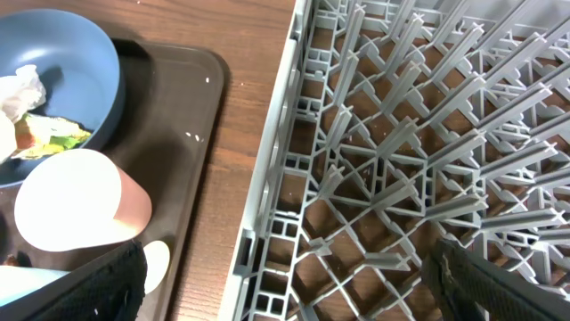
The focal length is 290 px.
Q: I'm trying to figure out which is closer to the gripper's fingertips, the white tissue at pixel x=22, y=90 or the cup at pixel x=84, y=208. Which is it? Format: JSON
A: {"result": "cup"}
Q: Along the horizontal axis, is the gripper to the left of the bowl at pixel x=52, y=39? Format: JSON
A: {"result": false}
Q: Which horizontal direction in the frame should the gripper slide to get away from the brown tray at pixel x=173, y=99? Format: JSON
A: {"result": "right"}
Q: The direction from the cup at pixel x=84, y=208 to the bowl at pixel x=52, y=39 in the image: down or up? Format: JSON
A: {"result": "up"}
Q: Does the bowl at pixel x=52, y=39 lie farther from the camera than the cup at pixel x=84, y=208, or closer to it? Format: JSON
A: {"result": "farther"}
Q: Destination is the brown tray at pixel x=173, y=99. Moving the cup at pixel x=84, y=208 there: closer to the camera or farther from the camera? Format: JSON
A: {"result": "farther"}
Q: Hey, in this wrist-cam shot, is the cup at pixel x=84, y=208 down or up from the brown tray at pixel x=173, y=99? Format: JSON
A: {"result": "down"}
